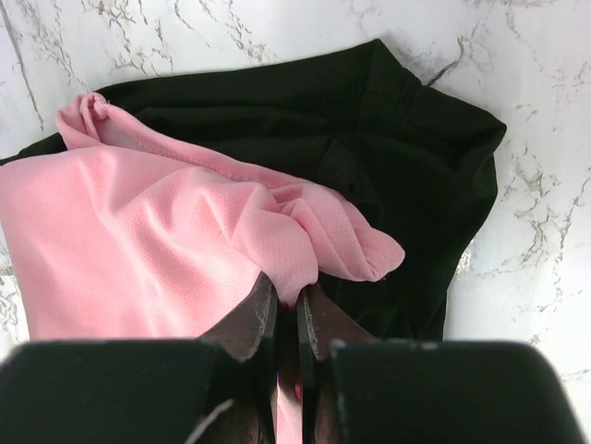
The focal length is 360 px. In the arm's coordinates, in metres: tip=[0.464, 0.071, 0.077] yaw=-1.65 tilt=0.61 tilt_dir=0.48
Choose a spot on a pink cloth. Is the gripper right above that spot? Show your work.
Pink cloth: pixel (142, 231)
Spot straight below the gripper: (328, 223)
Offset right in the image ≈ -0.079 m
Offset up in the image ≈ 0.006 m (measured in the arm's xy plane; from this camera angle, the point appears below the landing spot)
Image right, in the arm's axes = (cos(yaw), sin(yaw)) = (cos(-1.65), sin(-1.65)) = (-0.079, -0.997)
Image up, in the arm's axes = (-sin(yaw), cos(yaw)) = (0.997, -0.079)
Move = offset right × image right + offset up × image up = -0.079 × (-0.079, -0.997) + 0.006 × (0.997, -0.079) = (0.012, 0.078) m
Target = tip + move = (0.464, 0.071) + (0.012, 0.078) = (0.476, 0.149) m
Length of the move = √(0.012² + 0.078²) = 0.079 m
Lined up (within 0.02 m)? 0.079 ≥ 0.02, so no
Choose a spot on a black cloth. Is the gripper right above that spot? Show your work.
Black cloth: pixel (343, 120)
Spot straight below the gripper: (328, 223)
Offset right in the image ≈ 0.009 m
Offset up in the image ≈ 0.057 m
Image right, in the arm's axes = (cos(yaw), sin(yaw)) = (cos(-1.65), sin(-1.65)) = (-0.079, -0.997)
Image up, in the arm's axes = (-sin(yaw), cos(yaw)) = (0.997, -0.079)
Move = offset right × image right + offset up × image up = 0.009 × (-0.079, -0.997) + 0.057 × (0.997, -0.079) = (0.056, -0.013) m
Target = tip + move = (0.464, 0.071) + (0.056, -0.013) = (0.520, 0.058) m
Length of the move = √(0.056² + (-0.013)²) = 0.057 m
Lined up (within 0.02 m)? 0.057 ≥ 0.02, so no
